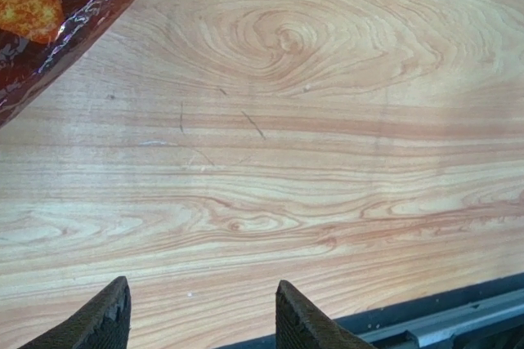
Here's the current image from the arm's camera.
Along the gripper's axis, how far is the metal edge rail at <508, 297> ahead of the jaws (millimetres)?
170 mm.

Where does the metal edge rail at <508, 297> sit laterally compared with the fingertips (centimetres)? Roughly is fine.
Right 27 cm.

